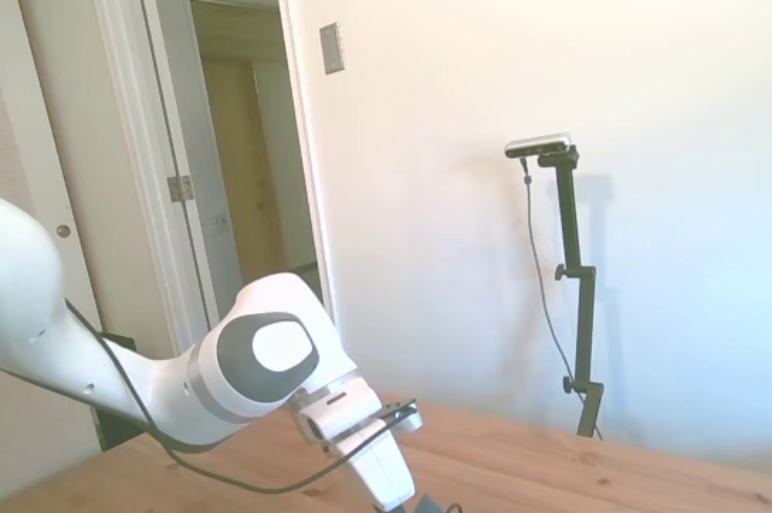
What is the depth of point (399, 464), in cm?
49.7
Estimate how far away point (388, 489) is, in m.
0.49
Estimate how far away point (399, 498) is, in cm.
49.3
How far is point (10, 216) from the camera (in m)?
0.38
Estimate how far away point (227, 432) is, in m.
0.53
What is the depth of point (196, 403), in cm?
50.5
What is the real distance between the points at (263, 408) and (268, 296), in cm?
11.8
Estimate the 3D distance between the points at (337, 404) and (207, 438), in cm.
13.0
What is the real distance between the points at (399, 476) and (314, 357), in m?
0.13
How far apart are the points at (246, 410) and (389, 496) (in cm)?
14.7
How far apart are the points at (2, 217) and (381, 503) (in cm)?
36.9
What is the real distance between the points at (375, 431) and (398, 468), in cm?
3.8
